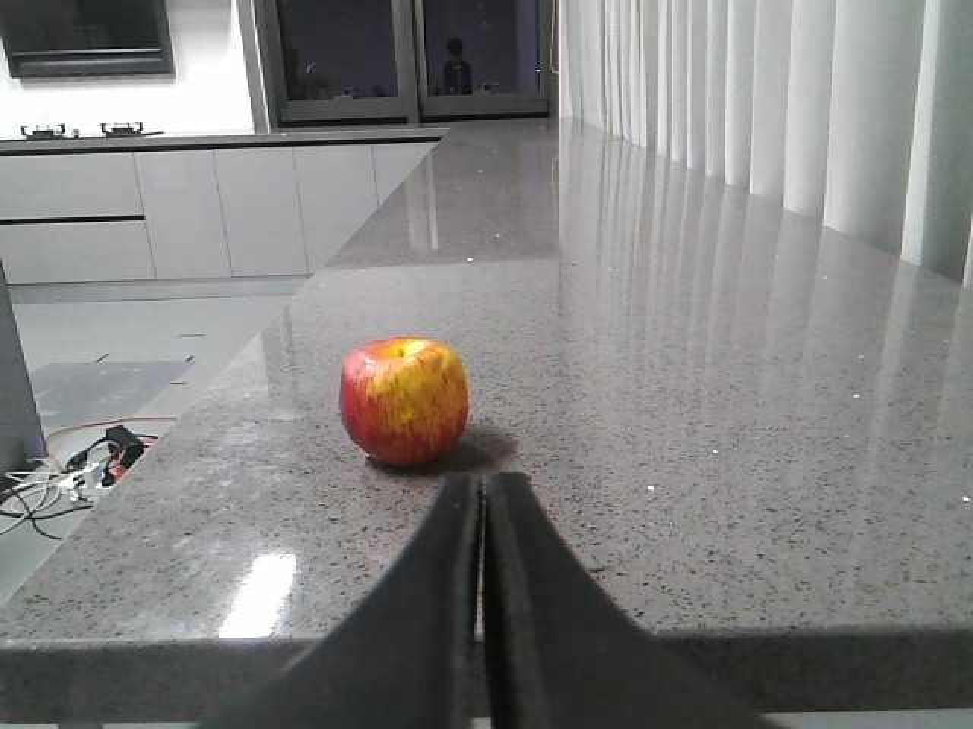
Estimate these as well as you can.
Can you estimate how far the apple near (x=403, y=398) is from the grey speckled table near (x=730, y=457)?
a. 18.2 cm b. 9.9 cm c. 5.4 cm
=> a.
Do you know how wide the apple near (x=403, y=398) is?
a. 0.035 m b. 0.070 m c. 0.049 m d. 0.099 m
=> b.
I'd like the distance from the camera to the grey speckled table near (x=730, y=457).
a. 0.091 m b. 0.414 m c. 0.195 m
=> b.
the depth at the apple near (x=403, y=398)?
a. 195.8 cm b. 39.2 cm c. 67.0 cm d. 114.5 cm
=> b.
